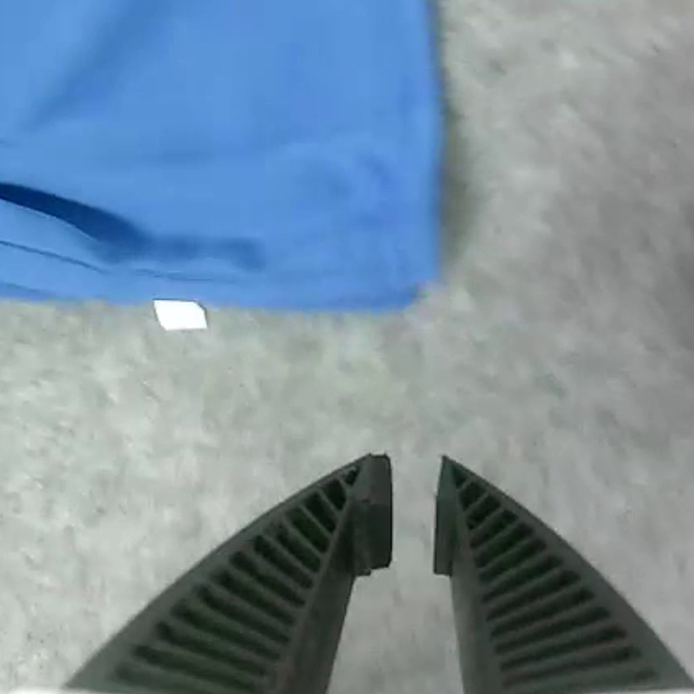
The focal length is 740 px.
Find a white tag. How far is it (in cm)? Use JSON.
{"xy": [182, 314], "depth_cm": 24.4}
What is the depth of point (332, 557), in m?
0.11
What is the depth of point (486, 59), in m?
0.24
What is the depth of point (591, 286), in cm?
25.2
